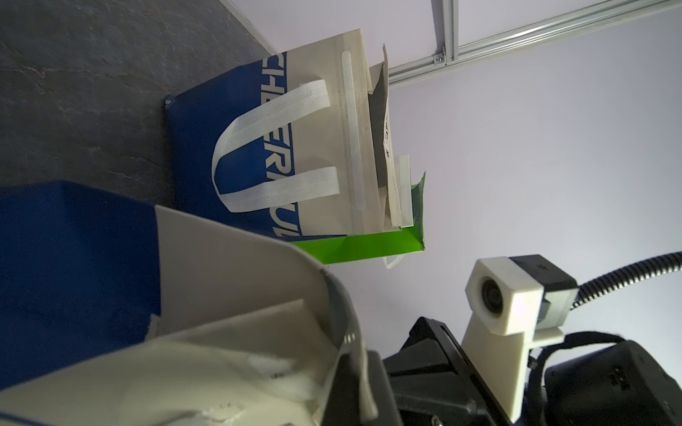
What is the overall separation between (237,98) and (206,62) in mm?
194

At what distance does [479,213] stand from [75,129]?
2.426ft

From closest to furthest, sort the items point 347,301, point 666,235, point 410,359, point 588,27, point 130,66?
point 347,301 → point 410,359 → point 130,66 → point 666,235 → point 588,27

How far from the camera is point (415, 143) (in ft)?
2.513

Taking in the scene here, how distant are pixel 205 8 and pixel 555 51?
2.520 feet

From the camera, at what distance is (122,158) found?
1.025ft

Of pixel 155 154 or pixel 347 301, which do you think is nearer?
pixel 347 301

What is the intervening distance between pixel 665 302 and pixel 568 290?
2.466ft

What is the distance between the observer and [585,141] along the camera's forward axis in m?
0.636

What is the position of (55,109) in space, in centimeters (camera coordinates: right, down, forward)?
(-25.7, -8.8, 26.5)

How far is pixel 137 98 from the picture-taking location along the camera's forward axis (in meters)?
0.337

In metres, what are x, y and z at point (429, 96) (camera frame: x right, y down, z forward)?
(0.242, -0.296, 0.760)

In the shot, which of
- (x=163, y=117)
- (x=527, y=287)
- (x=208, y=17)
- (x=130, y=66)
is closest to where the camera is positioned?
(x=527, y=287)

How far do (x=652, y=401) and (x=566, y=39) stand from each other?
2.668 feet

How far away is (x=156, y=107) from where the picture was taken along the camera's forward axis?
1.172ft

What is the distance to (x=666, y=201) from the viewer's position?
58.1cm

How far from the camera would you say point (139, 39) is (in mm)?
348

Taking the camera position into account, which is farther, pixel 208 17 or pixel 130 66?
pixel 208 17

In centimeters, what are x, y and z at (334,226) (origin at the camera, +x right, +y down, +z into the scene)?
(-0.6, 1.2, 28.3)

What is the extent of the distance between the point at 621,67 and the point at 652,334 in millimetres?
554

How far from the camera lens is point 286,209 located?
290 millimetres

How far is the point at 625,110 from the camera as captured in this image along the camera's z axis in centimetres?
61.3

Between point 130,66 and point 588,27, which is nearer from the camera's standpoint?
point 130,66
